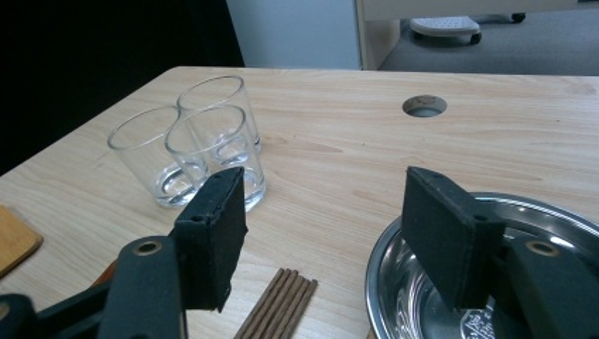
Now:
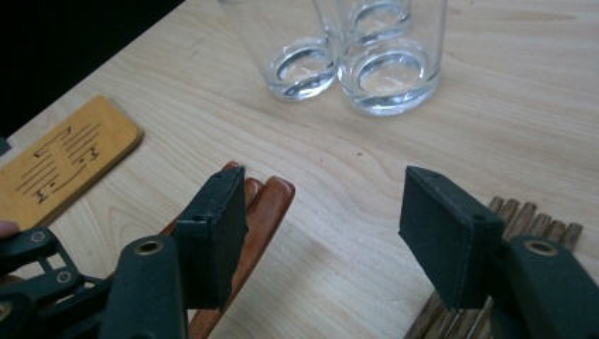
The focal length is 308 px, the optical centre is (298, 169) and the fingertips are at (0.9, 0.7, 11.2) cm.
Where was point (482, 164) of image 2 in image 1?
[279, 247]
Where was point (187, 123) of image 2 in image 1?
[85, 228]
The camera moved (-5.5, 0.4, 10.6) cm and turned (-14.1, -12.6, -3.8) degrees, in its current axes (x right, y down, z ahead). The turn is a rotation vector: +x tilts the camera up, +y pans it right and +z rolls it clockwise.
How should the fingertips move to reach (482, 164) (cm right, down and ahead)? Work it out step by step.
Same point in image 1: (279, 247)
Lens distortion: small
With the camera's turn undone = (279, 247) rotated by (14.1, 12.6, 3.8) degrees = (344, 171)
Disparity in x = 344 − 482 = -138 px
Pixels from centre = 344 − 298 = 46 px
Depth = (focal length × move right − pixels from centre × move ahead) / disparity = (308 × (-5.5) − 46 × 10.6) / (-138) = (-1694 − 487.6) / (-138) = -2181.6 / (-138) = 15.8 cm
Right of the camera = (x − centre x) × depth / focal length = (482 − 298) × 15.8 / 308 = 9.4 cm
Down from the camera = (y − centre y) × depth / focal length = (164 − 169) × 15.8 / 308 = -0.3 cm
Offset = (right, down, depth) − fingertips = (9.4, -0.3, 15.8) − (0.9, 0.7, 11.2) = (8.5, -1.0, 4.6) cm
Between the fingers? no
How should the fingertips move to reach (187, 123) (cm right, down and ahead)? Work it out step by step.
Same point in image 1: (85, 228)
Lens distortion: small
With the camera's turn undone = (85, 228) rotated by (14.1, 12.6, 3.8) degrees = (174, 139)
Disparity in y = 139 − 123 = 16 px
Pixels from centre = 139 − 169 = -30 px
Depth = (focal length × move down − pixels from centre × move ahead) / disparity = (308 × 0.4 − (-30) × 10.6) / 16 = (123.2 − (-318)) / 16 = 441.2 / 16 = 27.6 cm
Right of the camera = (x − centre x) × depth / focal length = (187 − 298) × 27.6 / 308 = -9.9 cm
Down from the camera = (y − centre y) × depth / focal length = (123 − 169) × 27.6 / 308 = -4.1 cm
Offset = (right, down, depth) − fingertips = (-9.9, -4.1, 27.6) − (0.9, 0.7, 11.2) = (-10.8, -4.8, 16.4) cm
Between the fingers? no
